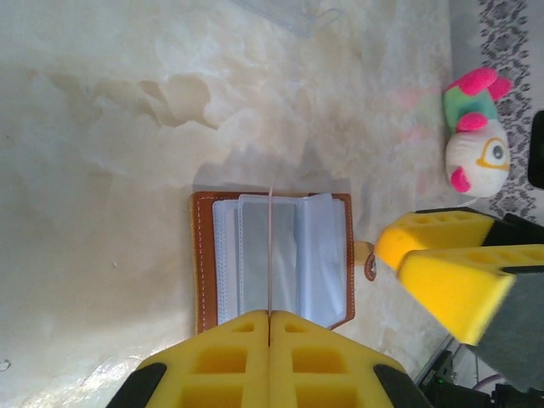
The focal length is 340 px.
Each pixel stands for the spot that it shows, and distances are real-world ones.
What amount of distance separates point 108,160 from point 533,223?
0.211 m

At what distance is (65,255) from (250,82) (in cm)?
13.9

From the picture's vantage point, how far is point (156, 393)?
0.054m

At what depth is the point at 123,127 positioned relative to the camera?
0.143 meters

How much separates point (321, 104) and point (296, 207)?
9.7cm

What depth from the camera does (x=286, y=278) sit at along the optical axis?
0.665ft

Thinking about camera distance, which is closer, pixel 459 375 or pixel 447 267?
pixel 447 267

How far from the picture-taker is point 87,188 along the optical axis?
0.131m

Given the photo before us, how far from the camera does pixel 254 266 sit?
18.4 centimetres

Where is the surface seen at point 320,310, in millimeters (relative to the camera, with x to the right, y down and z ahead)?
(37, 71, 229)

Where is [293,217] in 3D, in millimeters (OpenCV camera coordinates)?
(17, 7, 212)

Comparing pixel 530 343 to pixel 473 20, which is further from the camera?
pixel 473 20

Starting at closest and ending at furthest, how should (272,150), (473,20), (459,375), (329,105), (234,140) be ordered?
(234,140), (272,150), (329,105), (459,375), (473,20)

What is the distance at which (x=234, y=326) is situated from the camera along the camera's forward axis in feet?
0.263

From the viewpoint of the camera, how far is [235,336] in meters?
0.075

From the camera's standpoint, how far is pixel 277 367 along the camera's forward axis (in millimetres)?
62

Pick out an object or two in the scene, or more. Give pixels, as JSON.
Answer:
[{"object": "card", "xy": [270, 246]}]

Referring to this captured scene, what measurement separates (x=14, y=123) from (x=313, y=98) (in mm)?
193
